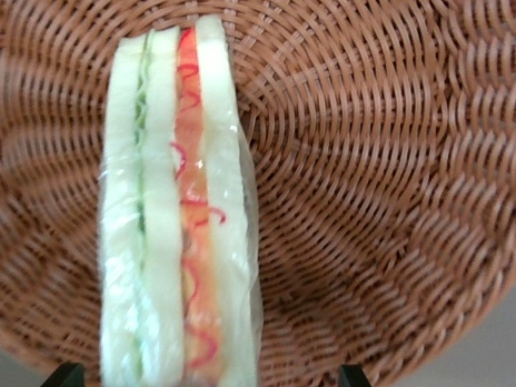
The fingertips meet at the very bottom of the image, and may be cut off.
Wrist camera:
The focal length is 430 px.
claw alignment to the sandwich at (179,238) ... left by 0.010 m, then up by 0.054 m
the basket at (388,182) approach depth from the gripper tips ... 0.063 m
the basket at (388,182) side-to-side offset relative to the gripper ... right by 0.083 m
Image-frame vertical shift to point the fingers at the basket at (388,182) ... up
